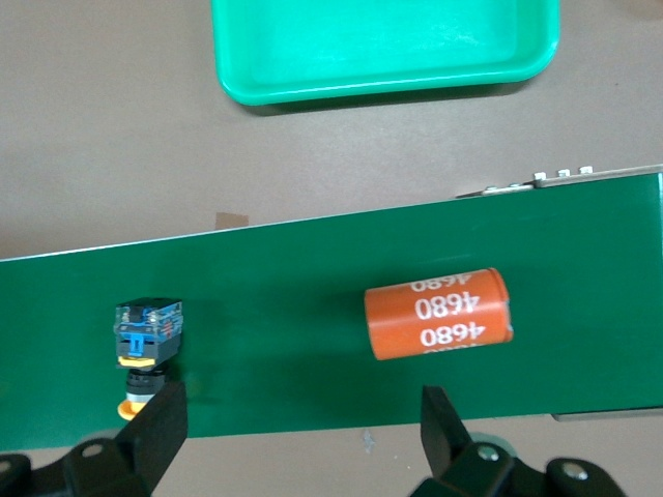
in-hand camera vertical offset from the gripper axis to the orange cylinder	up by 19 mm
in-hand camera vertical offset from the gripper axis to the green tray @ (288,51)	up by 202 mm
forward distance from the fingertips along the tool axis to the green tray @ (288,51)	187 mm
the orange cylinder depth along approach from the gripper tips	60 mm
